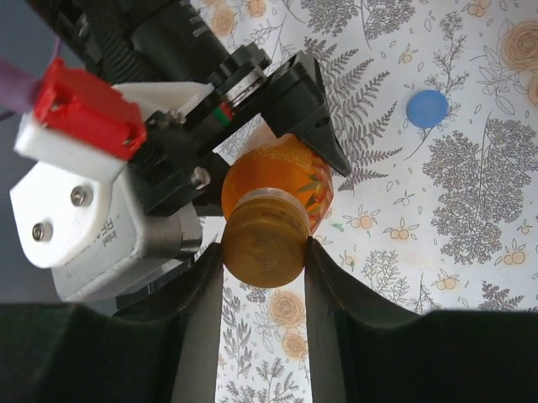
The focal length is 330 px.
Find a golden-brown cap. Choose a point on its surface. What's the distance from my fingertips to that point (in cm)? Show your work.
Where the fingertips would meet: at (266, 247), depth ≈ 14.9 cm
Golden-brown cap: at (266, 231), depth ≈ 13.7 cm
Forward = object depth − fingertip depth = 13.7 − 14.9 = -1.2 cm
Right of the fingertips ≈ 0.0 cm
Down from the fingertips ≈ -0.8 cm
Distance = √(forward² + right² + down²) = √((-1.2)² + 0.0² + (-0.8)²) = 1.4 cm
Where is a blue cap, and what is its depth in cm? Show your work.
Pixel: (429, 105)
Edges: (413, 97), (442, 121)
Size in the image = √((442 − 413)² + (121 − 97)²) = 38 px
Actual size ≈ 3.4 cm
Depth = focal length × actual size / size in the image = 330 × 3.4 / 38 = 29.5 cm
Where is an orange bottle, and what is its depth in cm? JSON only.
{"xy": [277, 188], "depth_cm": 16.1}
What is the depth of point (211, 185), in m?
0.202
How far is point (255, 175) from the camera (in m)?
0.168
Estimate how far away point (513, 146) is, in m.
0.281
